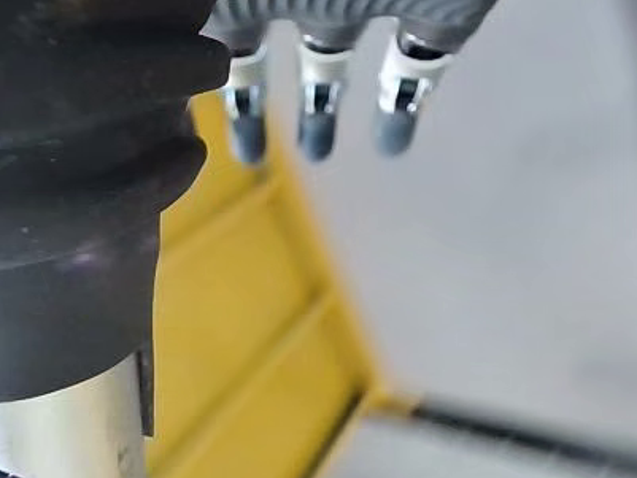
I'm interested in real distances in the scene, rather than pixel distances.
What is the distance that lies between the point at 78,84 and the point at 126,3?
0.037 ft

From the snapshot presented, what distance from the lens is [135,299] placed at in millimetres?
69

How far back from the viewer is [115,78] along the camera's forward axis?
0.051 meters

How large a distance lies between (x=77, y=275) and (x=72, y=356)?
0.014m

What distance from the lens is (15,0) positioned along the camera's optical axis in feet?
0.139

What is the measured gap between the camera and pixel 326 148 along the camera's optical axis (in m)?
0.194

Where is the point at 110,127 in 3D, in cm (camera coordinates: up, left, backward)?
(1.4, 2.6, -5.7)

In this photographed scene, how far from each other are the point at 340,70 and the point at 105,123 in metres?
0.114

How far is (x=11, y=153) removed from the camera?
50 millimetres

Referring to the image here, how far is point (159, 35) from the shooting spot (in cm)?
5.6

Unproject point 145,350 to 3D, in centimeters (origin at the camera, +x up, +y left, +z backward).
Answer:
(-1.9, 2.9, -8.0)

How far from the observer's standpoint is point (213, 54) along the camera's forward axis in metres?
0.065

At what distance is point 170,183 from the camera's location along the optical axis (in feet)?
0.213

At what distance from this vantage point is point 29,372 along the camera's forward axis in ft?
0.208

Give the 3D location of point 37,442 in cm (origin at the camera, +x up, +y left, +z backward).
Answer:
(-3.0, 4.2, -6.9)

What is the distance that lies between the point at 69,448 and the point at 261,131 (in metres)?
0.126
